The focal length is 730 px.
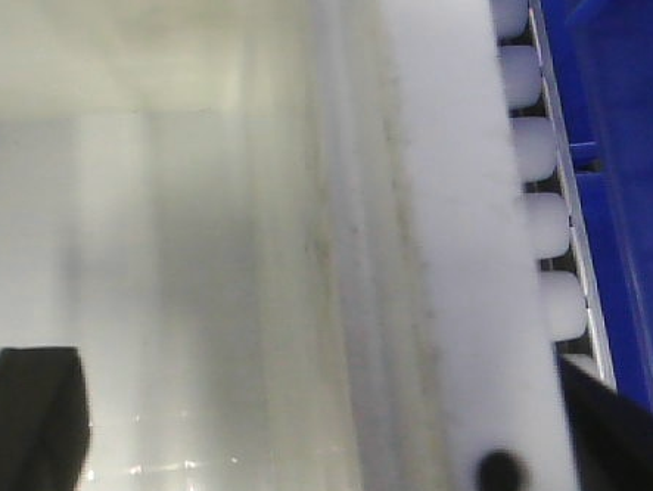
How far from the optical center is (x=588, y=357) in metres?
0.32

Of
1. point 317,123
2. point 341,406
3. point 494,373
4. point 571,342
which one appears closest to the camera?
point 494,373

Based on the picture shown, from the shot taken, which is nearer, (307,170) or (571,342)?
(307,170)

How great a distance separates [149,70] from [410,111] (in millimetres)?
211

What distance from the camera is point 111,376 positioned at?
0.934 feet

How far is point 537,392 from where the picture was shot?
0.07 m

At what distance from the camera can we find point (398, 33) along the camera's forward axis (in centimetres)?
8.0

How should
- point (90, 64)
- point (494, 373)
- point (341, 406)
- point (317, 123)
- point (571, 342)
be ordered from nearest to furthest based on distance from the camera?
point (494, 373) → point (317, 123) → point (341, 406) → point (90, 64) → point (571, 342)

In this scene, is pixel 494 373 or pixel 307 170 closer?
pixel 494 373

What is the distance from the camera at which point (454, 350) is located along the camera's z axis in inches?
2.87

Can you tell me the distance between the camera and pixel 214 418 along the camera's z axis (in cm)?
28.9

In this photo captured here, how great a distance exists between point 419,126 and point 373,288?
0.02 m

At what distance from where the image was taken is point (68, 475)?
10.5 centimetres

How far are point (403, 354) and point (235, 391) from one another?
0.732 ft

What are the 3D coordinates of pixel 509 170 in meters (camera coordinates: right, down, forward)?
(0.019, -0.008, 0.077)

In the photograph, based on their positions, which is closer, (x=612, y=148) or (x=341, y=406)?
(x=341, y=406)

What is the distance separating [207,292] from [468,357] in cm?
23.2

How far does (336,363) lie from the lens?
0.524ft

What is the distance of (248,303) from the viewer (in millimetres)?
296

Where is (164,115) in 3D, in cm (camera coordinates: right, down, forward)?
(-6.9, -5.6, 30.8)

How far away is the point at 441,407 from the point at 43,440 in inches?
2.02

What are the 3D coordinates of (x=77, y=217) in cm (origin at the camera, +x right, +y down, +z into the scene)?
(-10.2, -1.1, 29.5)
